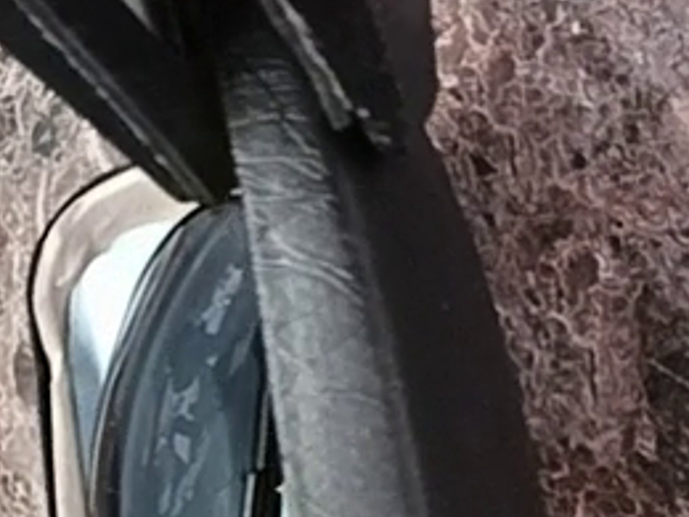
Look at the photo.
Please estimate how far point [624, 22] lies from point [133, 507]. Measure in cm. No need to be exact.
Roughly 12 cm in a straight line.
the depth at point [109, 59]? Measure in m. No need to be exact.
I'd estimate 0.08 m.
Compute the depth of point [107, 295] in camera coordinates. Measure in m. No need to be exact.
0.17 m.
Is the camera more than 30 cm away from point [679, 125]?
Nope
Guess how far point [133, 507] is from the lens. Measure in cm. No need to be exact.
I'd say 11 cm.
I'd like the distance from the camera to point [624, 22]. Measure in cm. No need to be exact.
Approximately 16 cm.
